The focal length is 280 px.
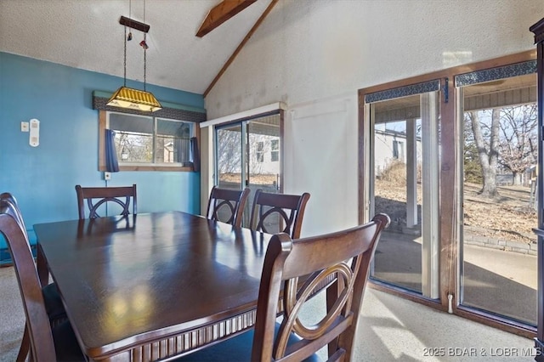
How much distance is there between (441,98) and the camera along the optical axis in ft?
7.60

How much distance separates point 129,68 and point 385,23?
3.52 metres

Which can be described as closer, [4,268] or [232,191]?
[232,191]

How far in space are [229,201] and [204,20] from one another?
2.72 meters

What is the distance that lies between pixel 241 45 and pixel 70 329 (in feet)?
13.7

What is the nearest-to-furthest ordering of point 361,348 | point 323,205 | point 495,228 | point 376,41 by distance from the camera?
point 361,348 → point 495,228 → point 376,41 → point 323,205

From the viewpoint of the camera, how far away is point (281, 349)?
2.28ft

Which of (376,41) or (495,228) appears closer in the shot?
(495,228)

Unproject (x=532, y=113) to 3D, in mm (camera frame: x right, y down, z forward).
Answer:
(1861, -483, 1998)

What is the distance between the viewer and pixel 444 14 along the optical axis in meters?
2.28

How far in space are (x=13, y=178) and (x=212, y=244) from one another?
11.4 feet

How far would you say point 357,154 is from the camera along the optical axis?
2.88 metres

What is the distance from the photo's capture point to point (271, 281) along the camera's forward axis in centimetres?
56

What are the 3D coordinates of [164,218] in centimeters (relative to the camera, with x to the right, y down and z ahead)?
(-89, 31, 231)

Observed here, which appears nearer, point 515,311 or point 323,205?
point 515,311

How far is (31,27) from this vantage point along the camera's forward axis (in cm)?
322

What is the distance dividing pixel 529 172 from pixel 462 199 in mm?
450

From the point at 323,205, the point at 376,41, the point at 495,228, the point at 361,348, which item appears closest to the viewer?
the point at 361,348

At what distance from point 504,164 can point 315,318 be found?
1.86 m

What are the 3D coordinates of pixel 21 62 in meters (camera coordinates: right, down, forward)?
(-3.10, -1.47, 3.46)

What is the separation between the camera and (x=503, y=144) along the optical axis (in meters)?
2.12

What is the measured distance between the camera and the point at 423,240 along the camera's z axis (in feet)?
8.13

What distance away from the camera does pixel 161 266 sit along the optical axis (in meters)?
1.15
